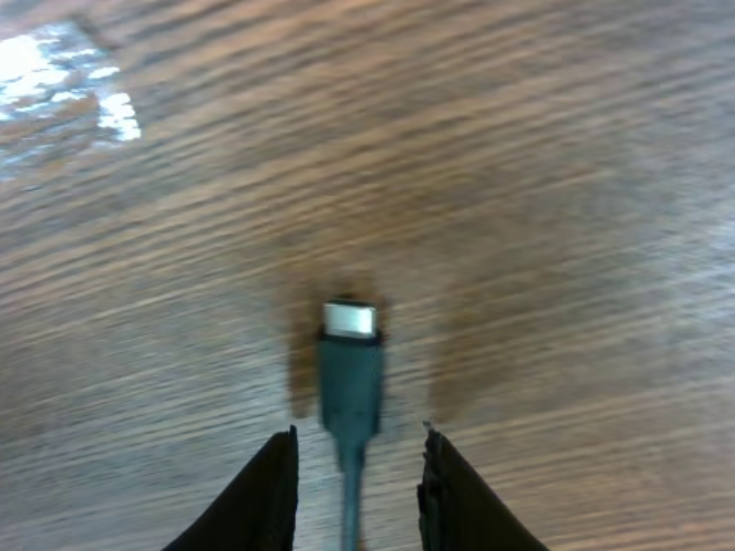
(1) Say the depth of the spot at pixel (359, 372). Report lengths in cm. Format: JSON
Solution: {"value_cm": 9.1}
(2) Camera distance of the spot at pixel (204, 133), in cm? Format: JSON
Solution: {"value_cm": 7.5}
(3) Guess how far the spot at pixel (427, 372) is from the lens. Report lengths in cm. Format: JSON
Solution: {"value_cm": 9.7}
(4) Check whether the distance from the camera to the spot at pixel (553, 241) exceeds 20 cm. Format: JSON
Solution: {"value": false}
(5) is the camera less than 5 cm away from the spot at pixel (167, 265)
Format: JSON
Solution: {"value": false}
